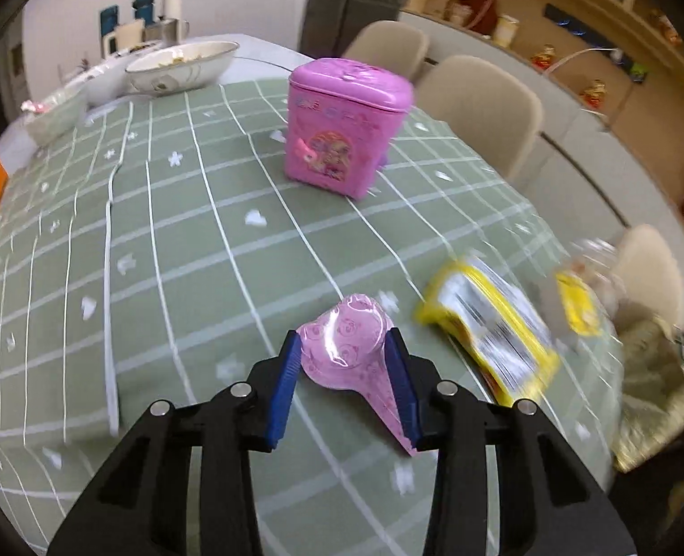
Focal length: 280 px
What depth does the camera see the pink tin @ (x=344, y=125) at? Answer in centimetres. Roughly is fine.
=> That's 15 centimetres.
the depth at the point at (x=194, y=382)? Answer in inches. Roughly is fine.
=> Close to 5 inches.
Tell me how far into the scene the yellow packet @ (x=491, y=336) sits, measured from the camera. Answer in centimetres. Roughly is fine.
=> 15 centimetres from the camera.
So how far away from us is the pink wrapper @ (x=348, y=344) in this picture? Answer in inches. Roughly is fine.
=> It's about 5 inches away.
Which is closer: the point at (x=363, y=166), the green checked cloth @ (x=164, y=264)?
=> It's the green checked cloth @ (x=164, y=264).
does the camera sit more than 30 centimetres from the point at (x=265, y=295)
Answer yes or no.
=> No.
